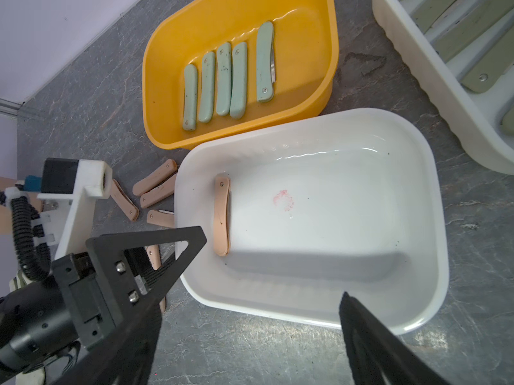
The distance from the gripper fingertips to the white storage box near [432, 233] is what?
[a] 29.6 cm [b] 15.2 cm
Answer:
[b] 15.2 cm
